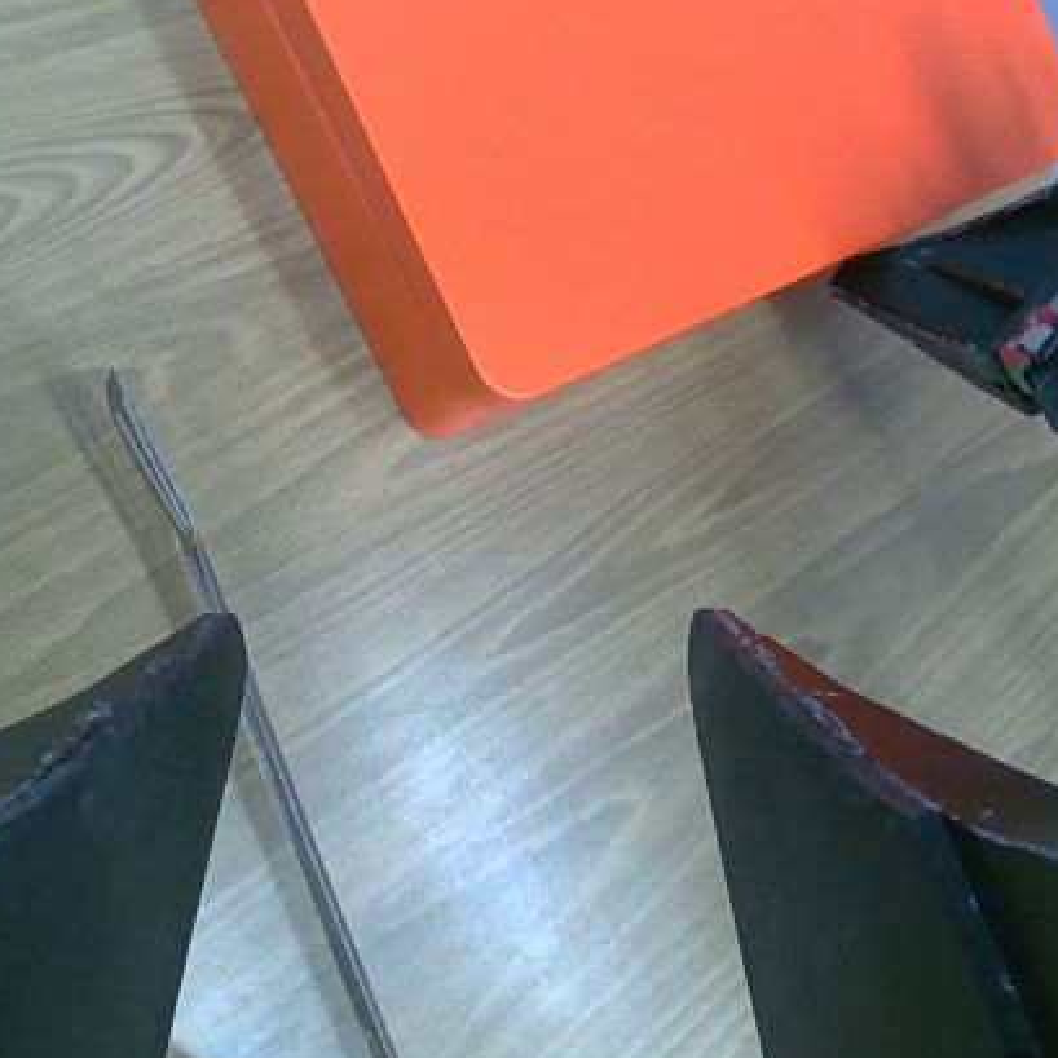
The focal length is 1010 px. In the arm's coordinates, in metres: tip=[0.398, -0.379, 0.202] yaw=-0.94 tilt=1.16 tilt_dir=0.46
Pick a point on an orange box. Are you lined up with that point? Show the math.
Orange box: pixel (572, 122)
Going straight down, the gripper lands at: (256, 712)
Error right in the picture: about 0.080 m
Error up in the picture: about 0.182 m
Picture right, in the arm's axes = (cos(yaw), sin(yaw)) = (cos(-0.94), sin(-0.94)) = (0.590, -0.808)
Picture up, in the arm's axes = (-sin(yaw), cos(yaw)) = (0.808, 0.590)
Move = error right * picture right + error up * picture up = 0.080 * (0.590, -0.808) + 0.182 * (0.808, 0.590) = (0.194, 0.043) m
New position = tip + move = (0.398, -0.379) + (0.194, 0.043) = (0.592, -0.336) m
Length of the move = sqrt(0.194^2 + 0.043^2) = 0.199 m
Lined up (within 0.02 m)? 0.199 >= 0.02, so no
